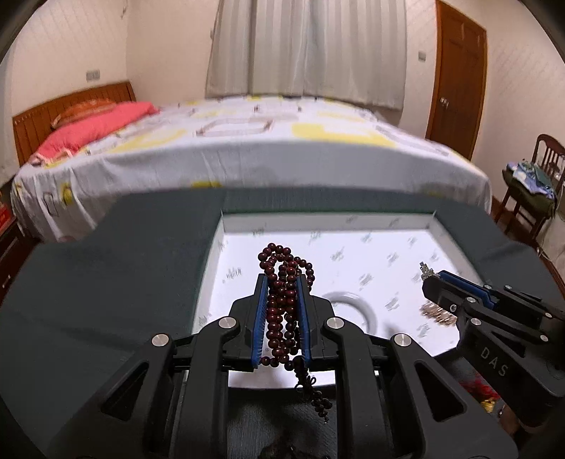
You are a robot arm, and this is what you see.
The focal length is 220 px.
Query: How do the shallow white-lined tray @ (353, 225) and the surface at (407, 84) compare, which is closer to the camera?
Result: The shallow white-lined tray @ (353, 225)
Query: Which one is closer to the lens, the surface at (293, 56) or the worktop @ (104, 275), in this image?
Result: The worktop @ (104, 275)
Query: If you measured straight from the worktop @ (104, 275) to the shallow white-lined tray @ (353, 225) with a ruler, what would you get?
Result: 352 millimeters
Query: Which is nearer to the camera, would you say: the surface at (379, 108) or the surface at (341, 131)?
Result: The surface at (341, 131)
Query: Where along the depth axis is the surface at (221, 345), counting from the camera?
Result: 63 millimeters
